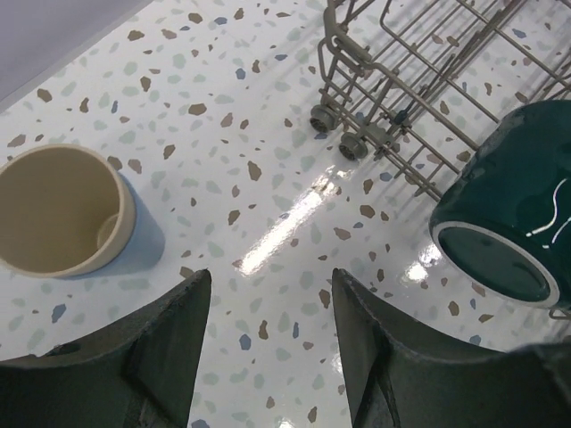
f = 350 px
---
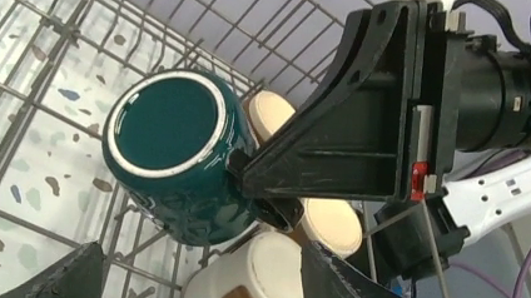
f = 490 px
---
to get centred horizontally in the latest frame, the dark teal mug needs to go right.
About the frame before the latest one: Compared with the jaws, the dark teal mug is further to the right in the image.
